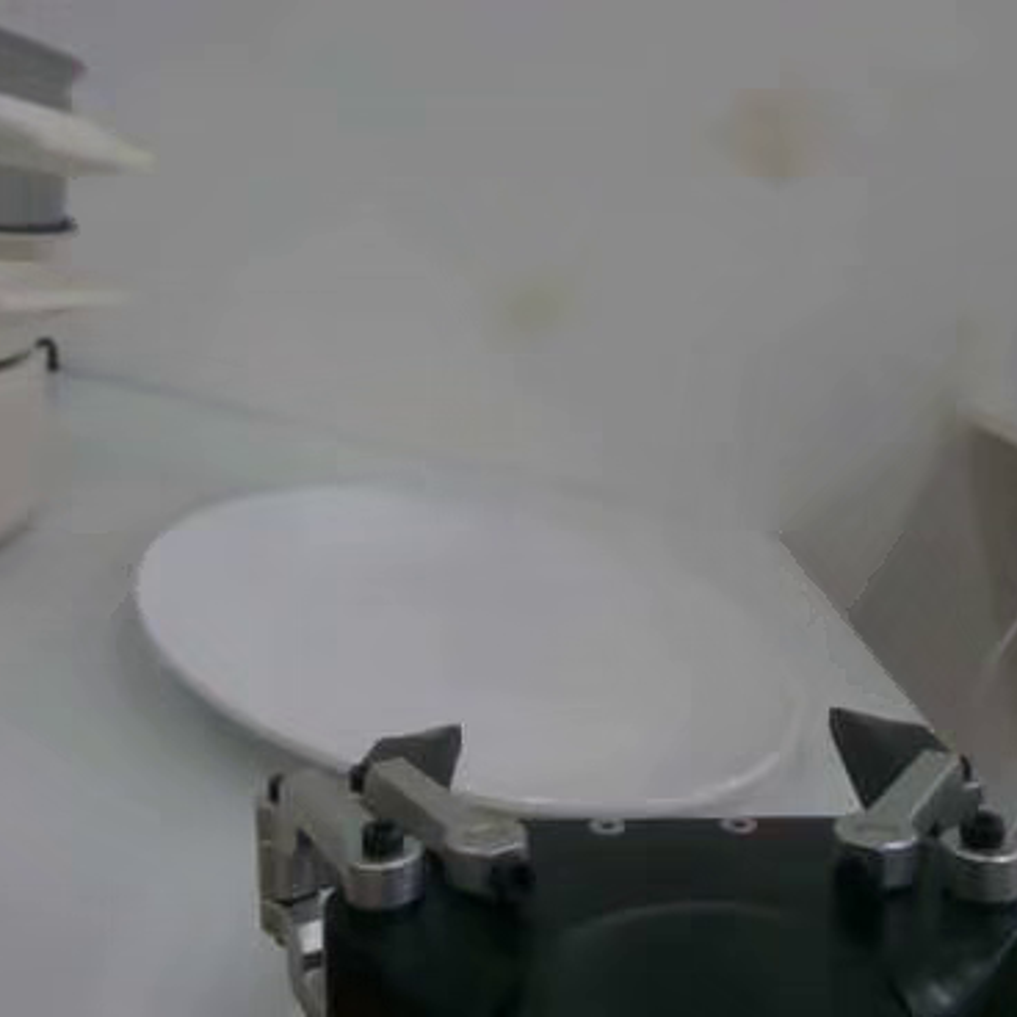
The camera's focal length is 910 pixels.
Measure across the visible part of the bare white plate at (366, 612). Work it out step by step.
Actual size ≈ 29.4 cm
Edge pixels: (138, 569), (798, 723)
Size in pixels = √((798 − 138)² + (723 − 569)²) = 678 px
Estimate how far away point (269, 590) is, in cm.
44.3
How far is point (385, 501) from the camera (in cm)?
55.7
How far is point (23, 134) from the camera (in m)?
0.323
